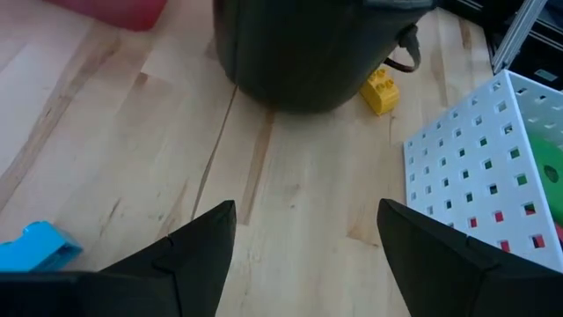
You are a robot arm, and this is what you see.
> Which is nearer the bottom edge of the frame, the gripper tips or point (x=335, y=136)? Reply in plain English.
The gripper tips are closer to the bottom edge than point (x=335, y=136).
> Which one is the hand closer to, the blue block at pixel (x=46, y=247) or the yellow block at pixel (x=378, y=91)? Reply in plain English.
The blue block — that one's closer.
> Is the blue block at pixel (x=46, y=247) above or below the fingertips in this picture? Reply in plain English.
In the picture, the blue block at pixel (x=46, y=247) is below the fingertips.
